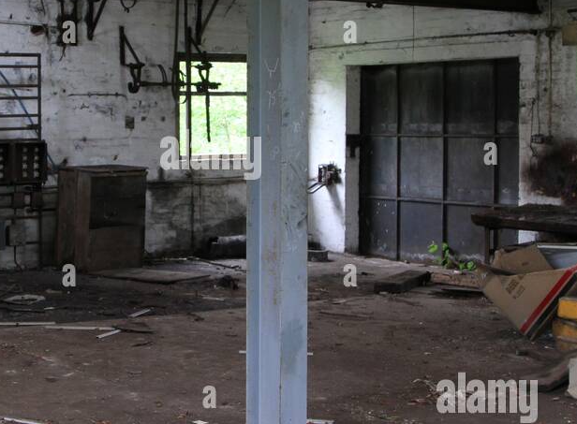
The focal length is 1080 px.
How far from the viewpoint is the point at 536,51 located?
519 inches

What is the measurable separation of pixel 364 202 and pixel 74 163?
4216mm

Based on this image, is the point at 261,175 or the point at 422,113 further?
the point at 422,113

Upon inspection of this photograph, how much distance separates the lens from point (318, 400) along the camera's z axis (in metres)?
7.66

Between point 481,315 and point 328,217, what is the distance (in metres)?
5.22

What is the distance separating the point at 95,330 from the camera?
9.93 m

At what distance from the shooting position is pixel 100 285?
1274 cm

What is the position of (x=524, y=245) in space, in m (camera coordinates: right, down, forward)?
(2.29, 0.33, 10.71)

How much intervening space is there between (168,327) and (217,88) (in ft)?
19.8

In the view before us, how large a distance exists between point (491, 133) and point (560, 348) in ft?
17.0

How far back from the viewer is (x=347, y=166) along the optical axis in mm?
15515

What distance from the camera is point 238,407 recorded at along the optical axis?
24.3ft

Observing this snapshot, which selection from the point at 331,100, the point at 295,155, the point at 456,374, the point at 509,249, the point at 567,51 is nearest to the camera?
the point at 295,155

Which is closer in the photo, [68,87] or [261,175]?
[261,175]

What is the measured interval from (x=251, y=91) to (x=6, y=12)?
8.89m

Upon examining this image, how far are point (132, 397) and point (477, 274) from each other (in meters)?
5.96

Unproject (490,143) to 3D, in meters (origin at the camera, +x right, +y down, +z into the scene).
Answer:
(2.56, -0.87, 13.95)

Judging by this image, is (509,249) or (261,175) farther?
(509,249)

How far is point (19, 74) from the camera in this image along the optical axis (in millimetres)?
13555

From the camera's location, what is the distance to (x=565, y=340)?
926 centimetres

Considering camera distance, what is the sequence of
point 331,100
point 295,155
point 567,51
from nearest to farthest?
point 295,155 → point 567,51 → point 331,100

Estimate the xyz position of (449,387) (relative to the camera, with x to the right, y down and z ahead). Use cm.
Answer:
(117, 128, 803)

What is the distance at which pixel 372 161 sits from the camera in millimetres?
15509
